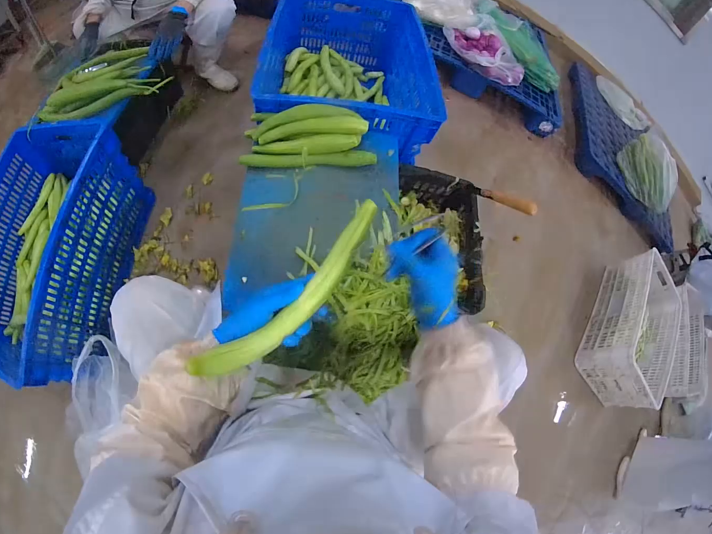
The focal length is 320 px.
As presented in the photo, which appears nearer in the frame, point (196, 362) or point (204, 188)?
point (196, 362)

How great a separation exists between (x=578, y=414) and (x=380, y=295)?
3.817ft

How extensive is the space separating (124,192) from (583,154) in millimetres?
2033

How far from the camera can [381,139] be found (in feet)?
2.381

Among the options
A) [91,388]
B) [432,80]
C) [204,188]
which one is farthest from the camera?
[204,188]

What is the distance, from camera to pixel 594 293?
46.38 inches

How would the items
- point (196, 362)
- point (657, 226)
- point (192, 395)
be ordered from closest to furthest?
1. point (196, 362)
2. point (192, 395)
3. point (657, 226)

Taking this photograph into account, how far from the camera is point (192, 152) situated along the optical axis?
98.7cm

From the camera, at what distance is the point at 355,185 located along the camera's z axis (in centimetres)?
68.2

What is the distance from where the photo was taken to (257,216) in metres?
0.618

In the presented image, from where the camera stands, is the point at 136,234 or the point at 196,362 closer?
the point at 196,362

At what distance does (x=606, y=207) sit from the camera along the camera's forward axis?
52.15 inches

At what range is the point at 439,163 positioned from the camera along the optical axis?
3.957ft

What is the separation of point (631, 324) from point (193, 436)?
4.451 ft

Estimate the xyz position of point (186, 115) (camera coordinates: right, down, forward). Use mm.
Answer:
(-646, -607, 1031)

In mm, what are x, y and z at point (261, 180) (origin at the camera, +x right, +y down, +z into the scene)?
(-197, -186, 642)

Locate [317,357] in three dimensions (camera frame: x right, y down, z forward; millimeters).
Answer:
(-101, 239, 823)

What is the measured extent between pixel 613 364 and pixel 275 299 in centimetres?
126.0

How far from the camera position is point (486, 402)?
386 mm

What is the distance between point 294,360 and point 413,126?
2.270ft

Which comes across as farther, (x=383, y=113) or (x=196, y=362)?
(x=383, y=113)

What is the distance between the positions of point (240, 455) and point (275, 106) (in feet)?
2.284

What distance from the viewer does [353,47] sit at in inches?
45.23
